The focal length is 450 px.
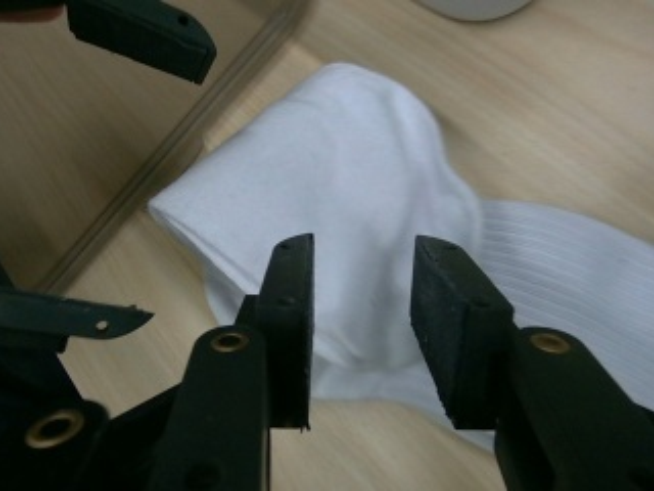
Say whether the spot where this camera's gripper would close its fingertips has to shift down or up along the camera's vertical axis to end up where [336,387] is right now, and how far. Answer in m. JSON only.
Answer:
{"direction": "down", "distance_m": 0.045}

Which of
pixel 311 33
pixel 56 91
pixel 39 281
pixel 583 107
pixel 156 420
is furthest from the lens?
pixel 56 91

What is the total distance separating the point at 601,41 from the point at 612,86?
1.8 centimetres

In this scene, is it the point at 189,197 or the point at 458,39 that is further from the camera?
the point at 458,39

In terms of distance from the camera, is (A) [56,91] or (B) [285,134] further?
(A) [56,91]

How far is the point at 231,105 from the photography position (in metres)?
0.20

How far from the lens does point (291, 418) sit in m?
0.08

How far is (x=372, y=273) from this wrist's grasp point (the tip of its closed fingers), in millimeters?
26

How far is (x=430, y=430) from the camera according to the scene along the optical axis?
6.02 inches

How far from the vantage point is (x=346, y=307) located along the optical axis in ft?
0.44

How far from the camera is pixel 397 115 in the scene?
5.77 inches

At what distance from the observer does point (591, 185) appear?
0.497 feet

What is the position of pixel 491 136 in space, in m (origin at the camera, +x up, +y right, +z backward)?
(0.041, 0.061, -0.165)

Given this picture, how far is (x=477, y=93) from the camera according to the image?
0.558ft

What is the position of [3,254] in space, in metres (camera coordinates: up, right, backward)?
(-0.005, -0.172, -0.233)

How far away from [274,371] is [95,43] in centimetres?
12.0

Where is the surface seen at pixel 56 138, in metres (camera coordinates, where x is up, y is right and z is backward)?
(0.058, -0.146, -0.238)

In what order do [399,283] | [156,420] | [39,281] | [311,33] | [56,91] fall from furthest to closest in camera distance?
[56,91]
[39,281]
[311,33]
[399,283]
[156,420]

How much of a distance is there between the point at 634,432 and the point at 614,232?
0.374ft

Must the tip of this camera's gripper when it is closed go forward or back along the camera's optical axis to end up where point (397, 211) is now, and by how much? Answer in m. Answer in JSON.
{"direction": "forward", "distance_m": 0.028}

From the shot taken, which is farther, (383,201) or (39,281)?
(39,281)

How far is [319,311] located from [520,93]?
0.11m

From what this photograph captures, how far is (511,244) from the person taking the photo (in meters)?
0.16

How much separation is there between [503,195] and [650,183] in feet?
0.15

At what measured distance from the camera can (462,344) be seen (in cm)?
7.4

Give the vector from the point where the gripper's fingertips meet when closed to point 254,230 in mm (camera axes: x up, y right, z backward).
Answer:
(11, -31, -24)

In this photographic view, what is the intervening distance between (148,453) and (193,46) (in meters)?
0.11
